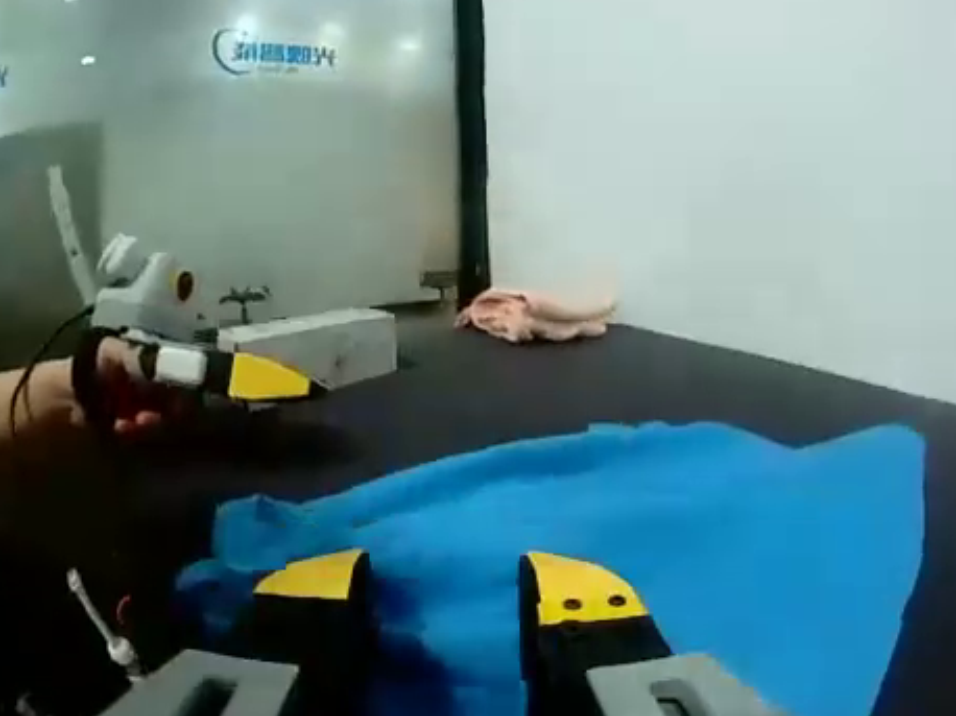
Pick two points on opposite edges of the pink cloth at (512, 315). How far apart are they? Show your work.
Physical size ≈ 22.6 cm
Edge pixels: (461, 311), (606, 324)
Apparent size = √((606 − 461)² + (324 − 311)²) = 146 px
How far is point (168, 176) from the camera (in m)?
0.59
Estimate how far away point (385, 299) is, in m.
0.89
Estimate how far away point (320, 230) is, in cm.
77.8
